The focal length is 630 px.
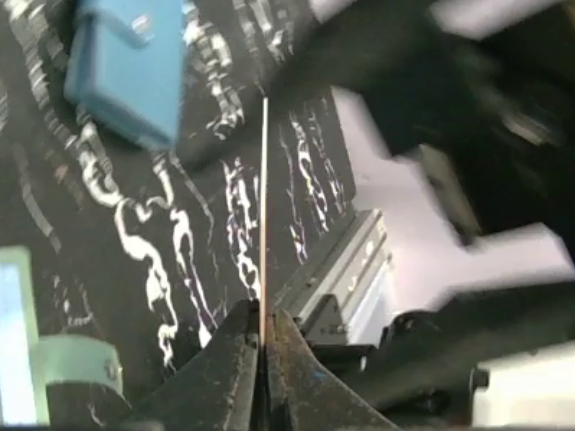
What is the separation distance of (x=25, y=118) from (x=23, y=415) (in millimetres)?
136

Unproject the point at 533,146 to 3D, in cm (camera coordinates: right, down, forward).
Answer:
(7.7, -2.1, 19.8)

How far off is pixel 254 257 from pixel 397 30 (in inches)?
12.60

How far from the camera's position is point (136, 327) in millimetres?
345

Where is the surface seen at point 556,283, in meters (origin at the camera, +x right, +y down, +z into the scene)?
(0.084, 0.021, 0.196)

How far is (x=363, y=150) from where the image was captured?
72.1 cm

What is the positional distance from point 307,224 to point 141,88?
267 millimetres

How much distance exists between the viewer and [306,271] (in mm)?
559

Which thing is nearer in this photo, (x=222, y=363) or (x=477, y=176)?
(x=222, y=363)

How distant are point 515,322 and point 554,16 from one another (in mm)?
88

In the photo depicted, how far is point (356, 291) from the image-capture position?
0.660m

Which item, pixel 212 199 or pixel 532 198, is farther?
pixel 212 199

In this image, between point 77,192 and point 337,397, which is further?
point 77,192

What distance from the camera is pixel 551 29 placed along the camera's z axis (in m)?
0.178

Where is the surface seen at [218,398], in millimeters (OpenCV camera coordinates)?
(-10, 26, 87)

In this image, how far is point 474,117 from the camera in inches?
8.06

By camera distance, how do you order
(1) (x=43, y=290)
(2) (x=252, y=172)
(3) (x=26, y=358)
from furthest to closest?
(2) (x=252, y=172), (1) (x=43, y=290), (3) (x=26, y=358)

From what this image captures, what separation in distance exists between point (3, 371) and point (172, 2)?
23.2 cm

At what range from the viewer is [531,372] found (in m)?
0.414

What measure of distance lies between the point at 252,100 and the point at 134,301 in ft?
0.693

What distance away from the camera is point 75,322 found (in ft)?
1.001

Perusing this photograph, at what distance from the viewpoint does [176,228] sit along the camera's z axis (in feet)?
1.283

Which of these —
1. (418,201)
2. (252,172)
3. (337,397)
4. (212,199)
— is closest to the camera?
(337,397)
